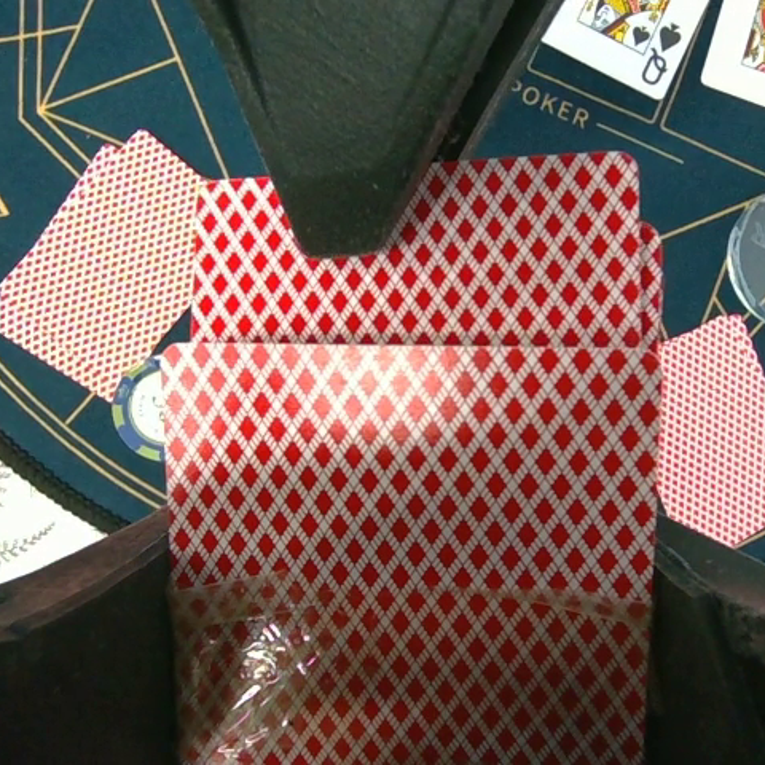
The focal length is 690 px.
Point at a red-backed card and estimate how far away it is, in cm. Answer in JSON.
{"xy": [738, 482], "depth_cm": 29.2}
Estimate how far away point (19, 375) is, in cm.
27.5
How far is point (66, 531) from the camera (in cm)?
27.8
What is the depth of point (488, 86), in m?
0.089
